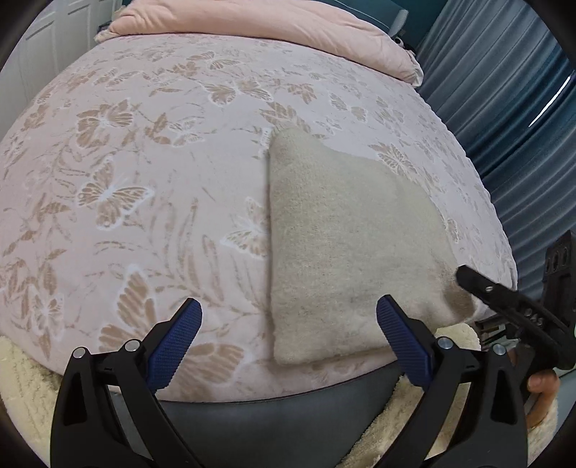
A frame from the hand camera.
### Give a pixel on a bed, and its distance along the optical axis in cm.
(180, 180), 25 cm

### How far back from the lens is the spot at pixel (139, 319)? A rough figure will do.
~16 cm

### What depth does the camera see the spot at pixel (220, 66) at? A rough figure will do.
~42 cm

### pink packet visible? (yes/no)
No

